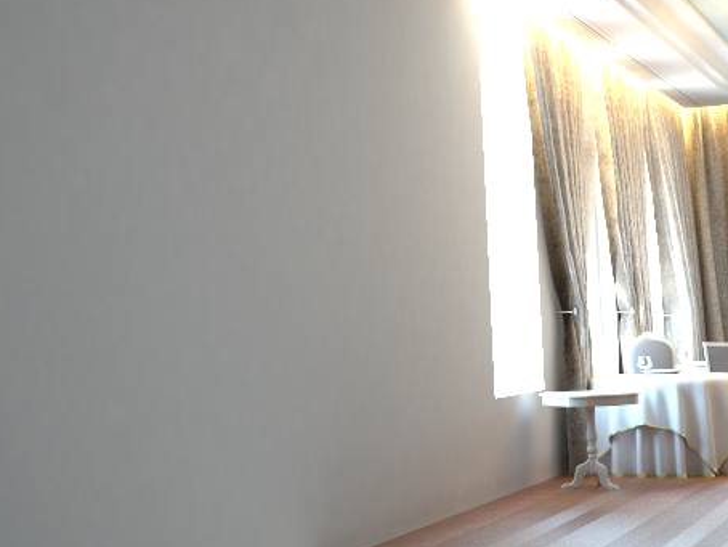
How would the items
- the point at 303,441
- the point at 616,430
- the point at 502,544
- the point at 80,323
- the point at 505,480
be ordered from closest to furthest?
1. the point at 80,323
2. the point at 303,441
3. the point at 502,544
4. the point at 505,480
5. the point at 616,430

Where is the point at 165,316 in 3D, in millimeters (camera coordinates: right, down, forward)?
(-950, 205, 6833)

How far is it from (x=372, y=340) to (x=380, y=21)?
7.10ft

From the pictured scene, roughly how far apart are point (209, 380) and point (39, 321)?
57.3 inches

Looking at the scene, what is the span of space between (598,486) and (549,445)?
2.80 ft

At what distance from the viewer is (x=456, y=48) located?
10956 mm

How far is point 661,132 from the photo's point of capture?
1693 centimetres

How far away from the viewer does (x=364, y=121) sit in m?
9.20

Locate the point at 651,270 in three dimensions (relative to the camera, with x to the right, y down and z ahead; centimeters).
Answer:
(350, -5, 1753)

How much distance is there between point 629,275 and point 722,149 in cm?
408

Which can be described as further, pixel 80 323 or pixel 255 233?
pixel 255 233

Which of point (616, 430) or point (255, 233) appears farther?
point (616, 430)

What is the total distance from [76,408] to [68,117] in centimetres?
125

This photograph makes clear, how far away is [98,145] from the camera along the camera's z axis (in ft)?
20.8

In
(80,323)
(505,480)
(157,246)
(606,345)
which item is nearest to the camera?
(80,323)

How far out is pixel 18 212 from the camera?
5.79m

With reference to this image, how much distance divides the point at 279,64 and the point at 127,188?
1.83m

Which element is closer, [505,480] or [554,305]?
[505,480]

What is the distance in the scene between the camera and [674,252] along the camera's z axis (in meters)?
17.2

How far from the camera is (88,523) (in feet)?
20.3

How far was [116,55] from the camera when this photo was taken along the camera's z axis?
21.3 ft

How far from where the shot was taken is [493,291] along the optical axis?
42.1 ft

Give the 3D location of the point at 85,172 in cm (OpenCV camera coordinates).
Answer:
(-123, -45, 625)
